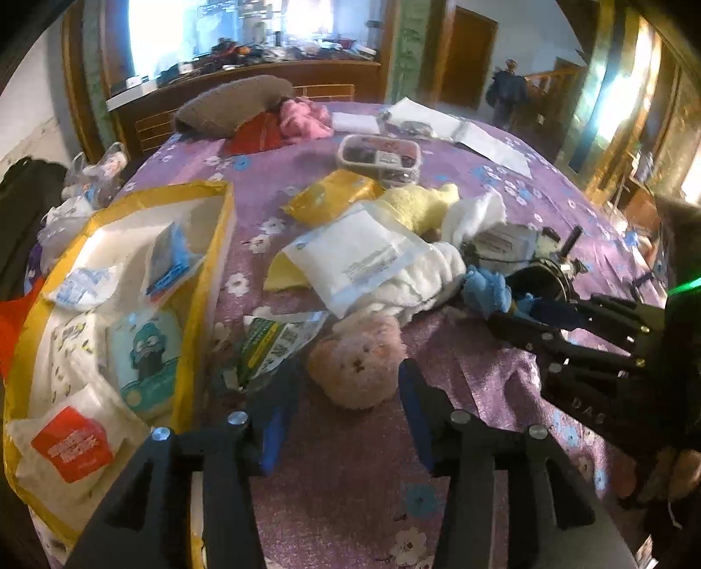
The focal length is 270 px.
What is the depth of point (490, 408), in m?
0.151
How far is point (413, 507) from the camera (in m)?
0.113
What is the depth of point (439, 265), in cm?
16.9
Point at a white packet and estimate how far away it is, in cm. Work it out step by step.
Position in the image: (346, 258)
Endpoints: (311, 284), (395, 219)
Span in the image = √((395 − 311)² + (284 − 219)²) = 106 px
True span ≈ 7.6 cm
Depth = focal length × true span / span in the image = 270 × 7.6 / 106 = 19.4 cm
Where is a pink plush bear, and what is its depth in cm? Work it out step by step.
Position in the image: (354, 364)
Endpoints: (311, 378), (406, 351)
Span in the image = √((406 − 311)² + (378 − 351)²) = 99 px
True span ≈ 5.5 cm
Depth = focal length × true span / span in the image = 270 × 5.5 / 99 = 15.0 cm
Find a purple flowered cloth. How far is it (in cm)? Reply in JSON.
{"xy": [349, 496], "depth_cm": 11.7}
